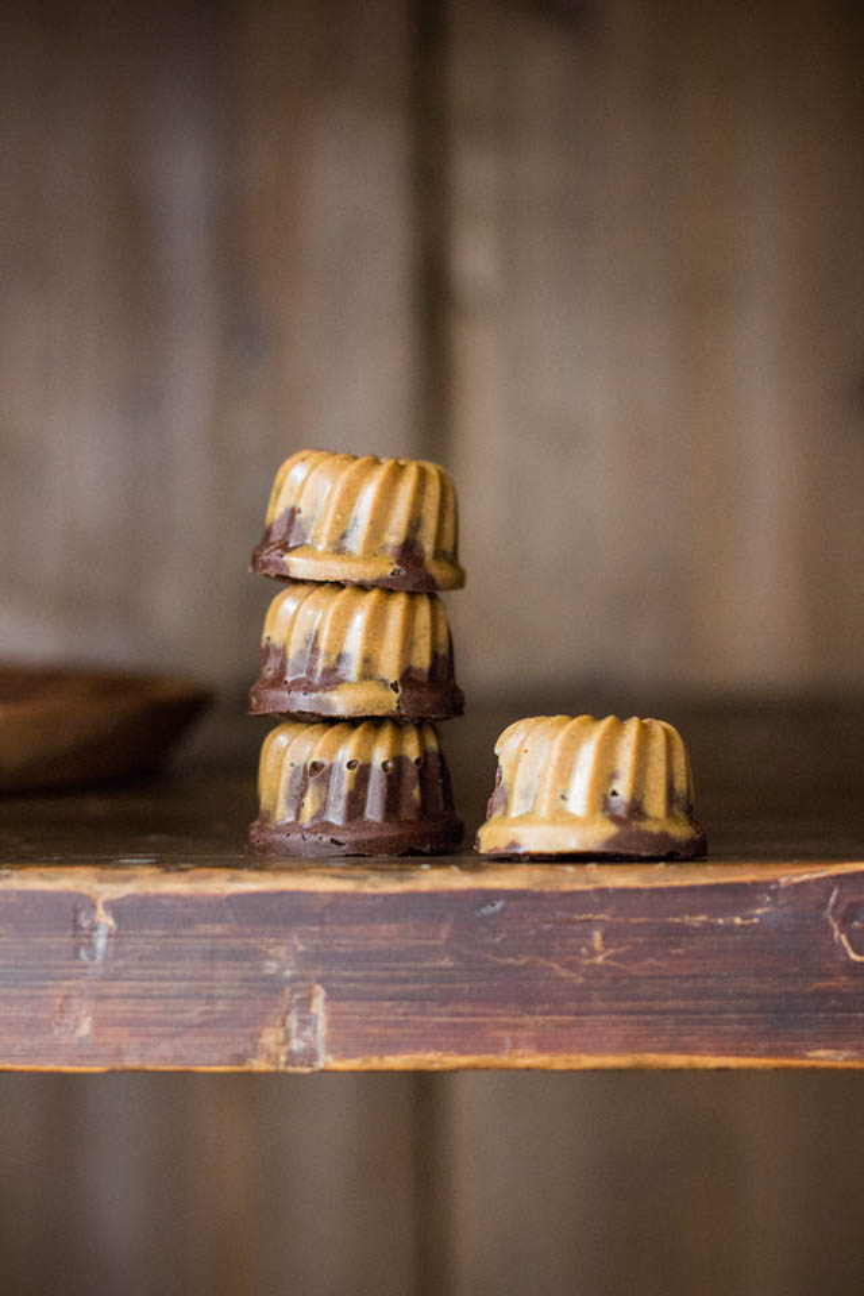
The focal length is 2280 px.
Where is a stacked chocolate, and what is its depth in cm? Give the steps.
Location: (355, 656)
Opposite edges: (351, 851), (363, 458)
Size in pixels = √((363 - 351)² + (851 - 458)²) = 393 px
True size ≈ 7.5 cm
Distance from the camera = focal length · true size / size in pixels = 2280 · 7.5 / 393 = 43.5 cm
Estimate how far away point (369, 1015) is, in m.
0.392
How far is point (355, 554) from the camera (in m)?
0.434
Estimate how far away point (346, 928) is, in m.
0.391
